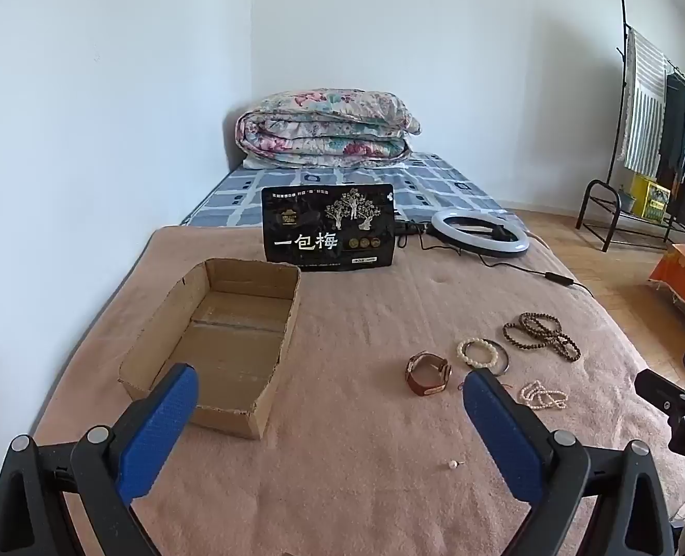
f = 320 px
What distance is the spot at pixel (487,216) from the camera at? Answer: 80.9 centimetres
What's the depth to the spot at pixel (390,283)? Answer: 55.6 centimetres
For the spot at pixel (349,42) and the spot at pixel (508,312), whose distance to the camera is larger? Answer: The spot at pixel (349,42)
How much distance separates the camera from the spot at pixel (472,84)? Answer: 146.6 centimetres
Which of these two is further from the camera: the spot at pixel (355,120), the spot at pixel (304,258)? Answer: The spot at pixel (355,120)
